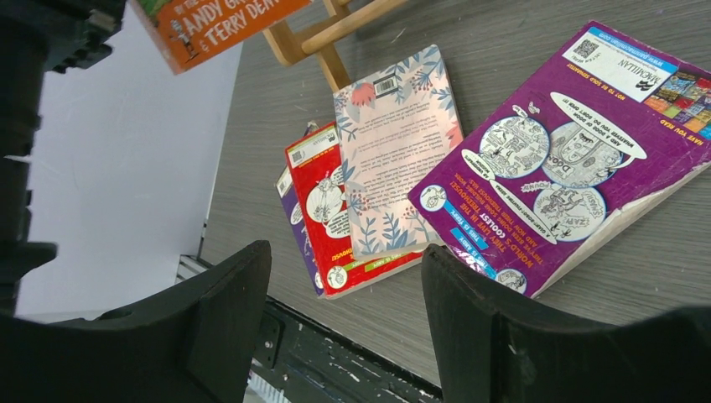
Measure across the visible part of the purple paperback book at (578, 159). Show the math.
Real span ≈ 12.6 cm
Edge pixels: (515, 92), (634, 218)
Apparent span = √((634 − 515)² + (218 − 92)²) = 173 px
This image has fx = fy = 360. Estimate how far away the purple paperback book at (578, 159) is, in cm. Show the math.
Depth = focal length × real span / apparent span = 360 × 12.6 / 173 = 26.2 cm
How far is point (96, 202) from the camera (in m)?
0.670
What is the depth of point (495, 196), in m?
0.283
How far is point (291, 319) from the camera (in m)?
0.504
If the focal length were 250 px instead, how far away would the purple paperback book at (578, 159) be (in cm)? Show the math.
Depth = focal length × real span / apparent span = 250 × 12.6 / 173 = 18.2 cm
